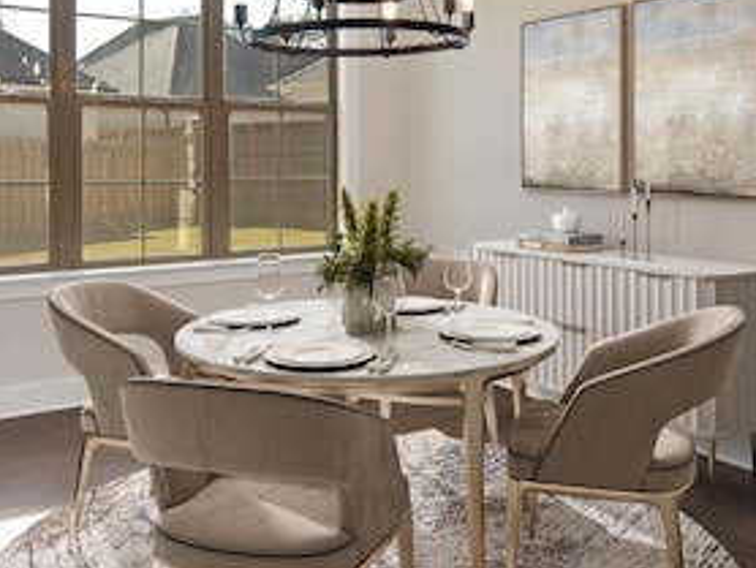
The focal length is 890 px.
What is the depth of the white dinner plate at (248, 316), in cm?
287.2
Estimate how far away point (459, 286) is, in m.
3.57
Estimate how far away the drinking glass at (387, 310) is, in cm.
260.5
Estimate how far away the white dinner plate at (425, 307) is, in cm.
304.1
